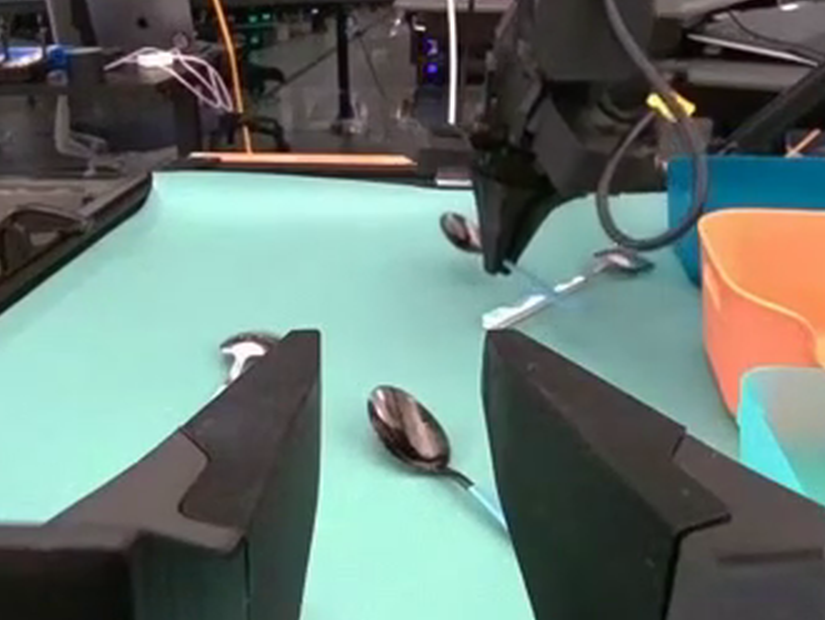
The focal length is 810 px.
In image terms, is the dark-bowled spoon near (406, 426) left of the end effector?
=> no
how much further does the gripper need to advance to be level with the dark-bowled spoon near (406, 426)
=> ~243 millimeters
